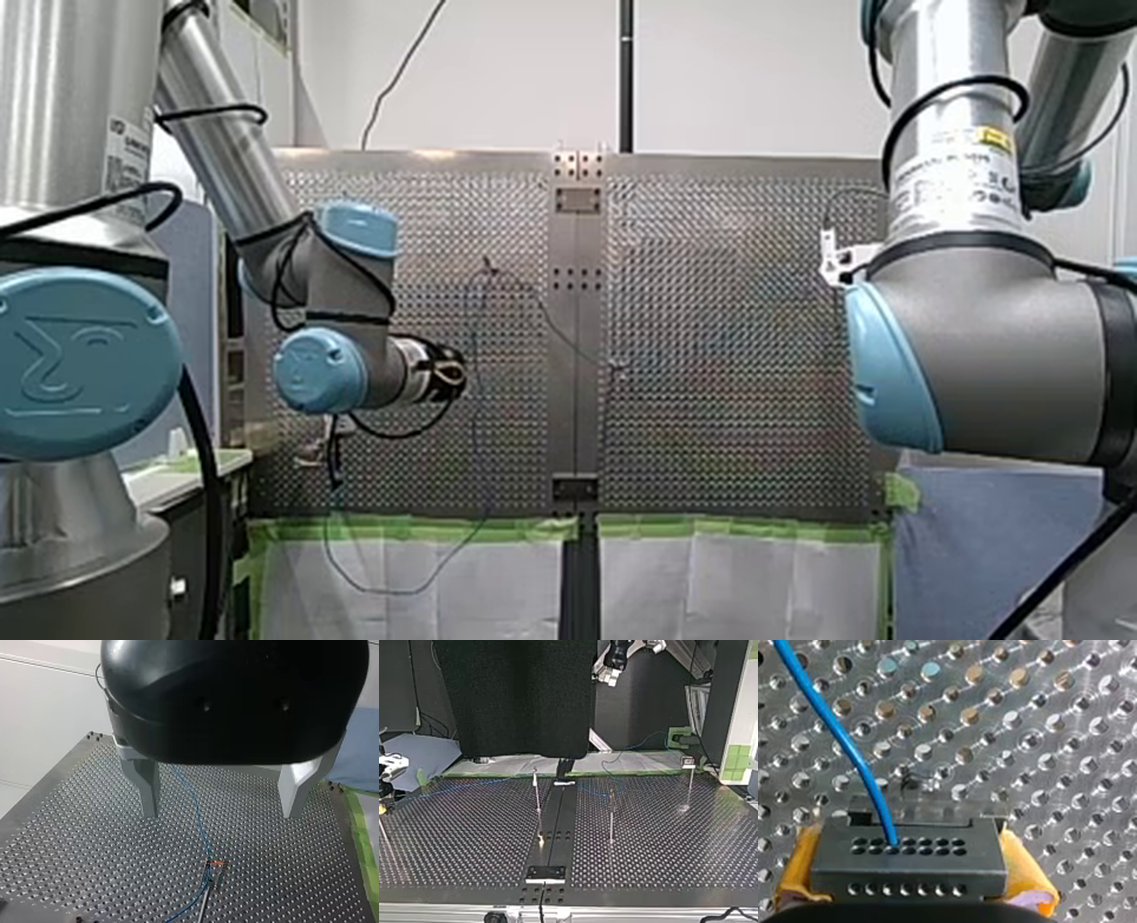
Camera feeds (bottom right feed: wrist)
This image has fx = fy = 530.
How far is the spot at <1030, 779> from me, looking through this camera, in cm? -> 26.7
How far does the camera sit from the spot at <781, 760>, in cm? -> 25.8
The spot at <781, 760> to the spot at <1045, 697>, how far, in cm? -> 13.1
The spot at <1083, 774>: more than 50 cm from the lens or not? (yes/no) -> no
